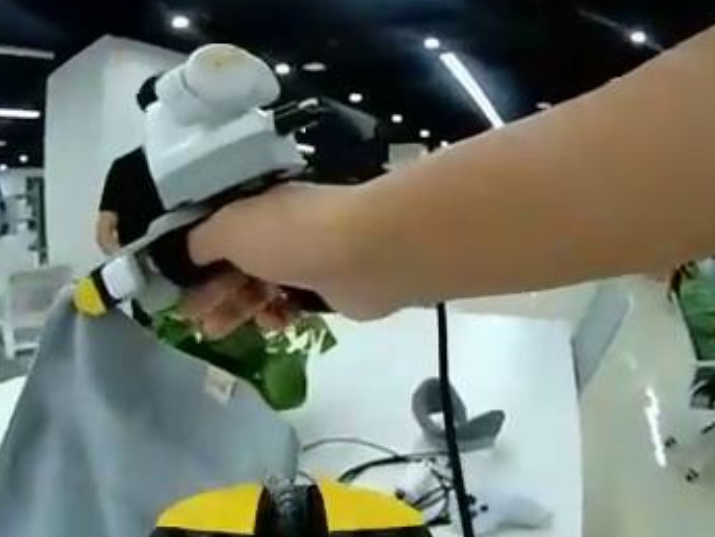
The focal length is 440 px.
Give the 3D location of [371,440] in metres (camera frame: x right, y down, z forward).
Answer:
(0.027, 0.289, 0.710)

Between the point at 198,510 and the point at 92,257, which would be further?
the point at 92,257

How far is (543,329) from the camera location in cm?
140.4

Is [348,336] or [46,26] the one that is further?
[46,26]

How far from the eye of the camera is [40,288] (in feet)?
7.108

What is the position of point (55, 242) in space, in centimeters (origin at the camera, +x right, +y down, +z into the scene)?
(-259.8, -25.2, 316.9)

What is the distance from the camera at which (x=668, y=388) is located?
2630 millimetres

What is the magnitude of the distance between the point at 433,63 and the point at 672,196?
4744 millimetres

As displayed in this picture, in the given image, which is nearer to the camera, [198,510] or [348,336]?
[198,510]

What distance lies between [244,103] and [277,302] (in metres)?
0.114

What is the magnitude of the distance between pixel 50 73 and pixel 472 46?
13.404 ft

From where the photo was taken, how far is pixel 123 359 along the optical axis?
0.811ft

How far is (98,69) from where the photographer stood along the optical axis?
2.773 m

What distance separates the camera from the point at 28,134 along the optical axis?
15.067ft

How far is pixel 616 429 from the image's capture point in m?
2.212

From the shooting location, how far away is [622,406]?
2472mm

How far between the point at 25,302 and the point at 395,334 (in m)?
2.196
